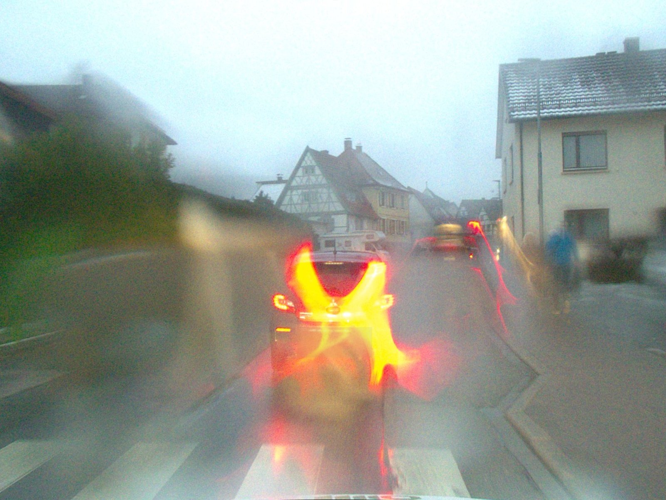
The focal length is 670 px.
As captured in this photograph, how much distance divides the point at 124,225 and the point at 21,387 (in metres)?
9.41

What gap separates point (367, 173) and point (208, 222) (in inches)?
2002

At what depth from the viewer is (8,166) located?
52.2 feet

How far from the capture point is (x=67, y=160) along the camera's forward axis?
55.0ft

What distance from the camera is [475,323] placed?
45.7 ft

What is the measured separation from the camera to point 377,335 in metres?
7.72

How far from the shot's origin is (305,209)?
6550cm

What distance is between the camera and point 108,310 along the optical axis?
1657 centimetres

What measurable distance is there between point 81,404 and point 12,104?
1692 centimetres

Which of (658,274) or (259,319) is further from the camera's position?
(658,274)

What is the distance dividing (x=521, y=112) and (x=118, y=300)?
16346 mm

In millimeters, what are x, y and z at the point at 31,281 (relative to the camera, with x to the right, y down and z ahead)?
(-7095, 701, 15830)

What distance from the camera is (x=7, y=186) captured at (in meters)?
15.5

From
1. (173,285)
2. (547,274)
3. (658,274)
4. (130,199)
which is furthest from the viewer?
(173,285)

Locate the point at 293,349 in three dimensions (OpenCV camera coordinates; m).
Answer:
(-0.45, 1.09, 7.72)

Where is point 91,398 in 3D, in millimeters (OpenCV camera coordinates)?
(-5767, 3389, 16083)

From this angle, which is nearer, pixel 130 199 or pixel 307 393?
pixel 307 393

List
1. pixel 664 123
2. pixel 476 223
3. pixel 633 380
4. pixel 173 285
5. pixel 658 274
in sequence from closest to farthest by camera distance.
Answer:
pixel 633 380
pixel 658 274
pixel 173 285
pixel 664 123
pixel 476 223

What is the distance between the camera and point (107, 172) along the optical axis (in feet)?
55.9

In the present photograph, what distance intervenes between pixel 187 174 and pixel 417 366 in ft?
42.4

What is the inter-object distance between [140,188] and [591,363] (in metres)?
12.6

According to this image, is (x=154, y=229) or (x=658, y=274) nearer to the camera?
(x=658, y=274)

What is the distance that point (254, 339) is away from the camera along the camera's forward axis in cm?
771
